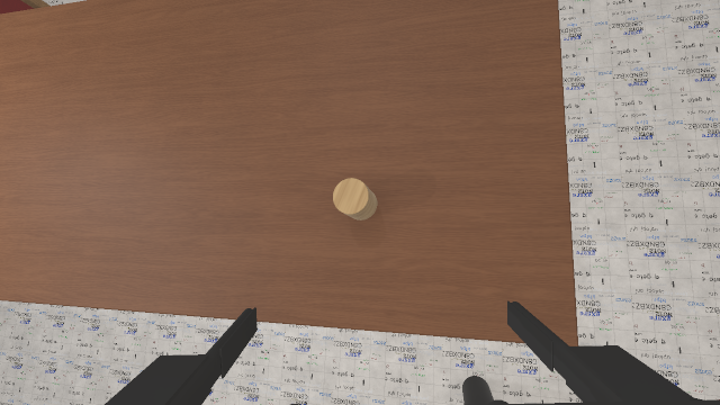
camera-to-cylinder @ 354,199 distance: 42.2 cm
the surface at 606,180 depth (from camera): 124.7 cm
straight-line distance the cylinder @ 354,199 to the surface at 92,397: 180.9 cm
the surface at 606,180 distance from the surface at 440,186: 108.6 cm
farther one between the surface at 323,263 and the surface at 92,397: the surface at 92,397
